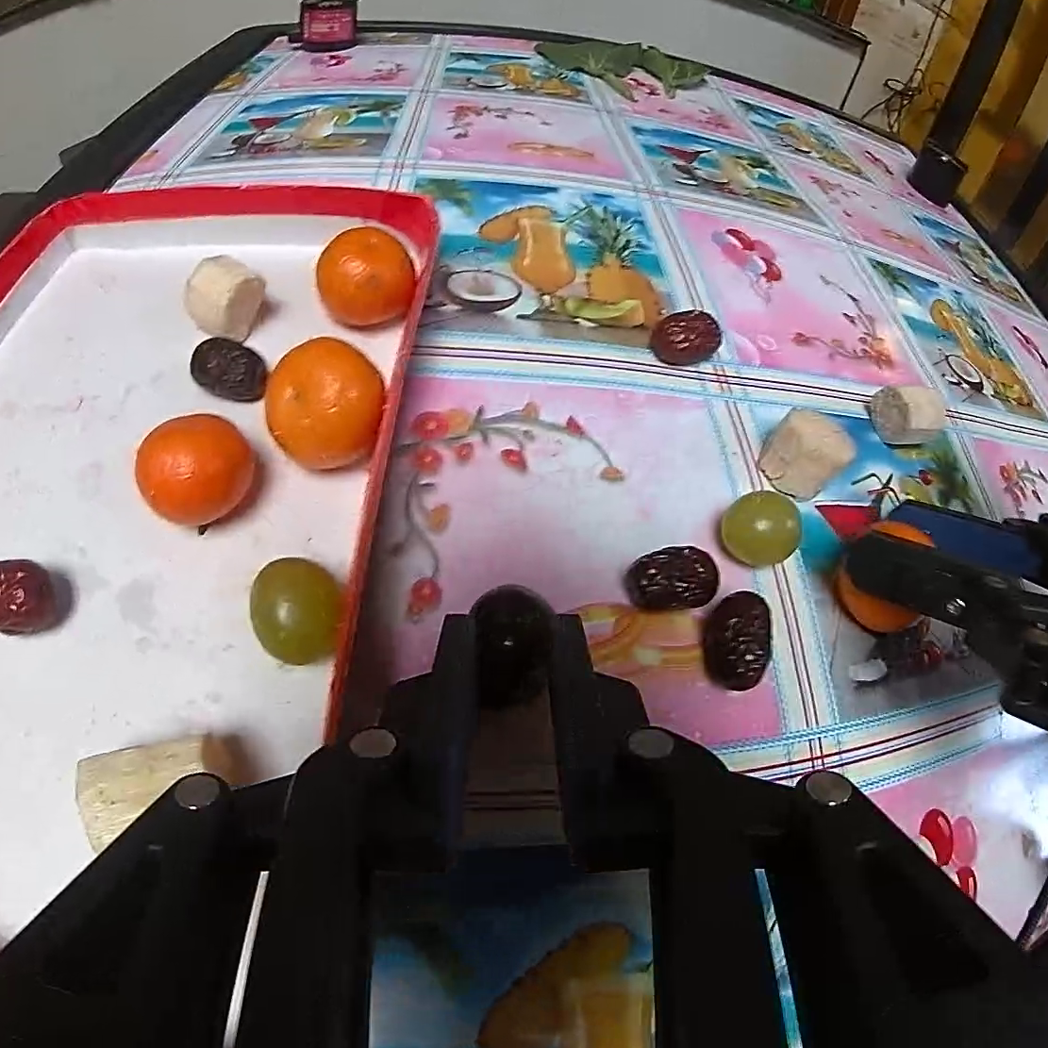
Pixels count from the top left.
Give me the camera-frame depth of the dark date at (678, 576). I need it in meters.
0.15 m from the camera.
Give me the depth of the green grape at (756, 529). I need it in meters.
0.16 m from the camera.
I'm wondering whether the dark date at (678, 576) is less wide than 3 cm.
yes
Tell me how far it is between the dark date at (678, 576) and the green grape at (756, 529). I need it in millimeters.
Around 30 mm.
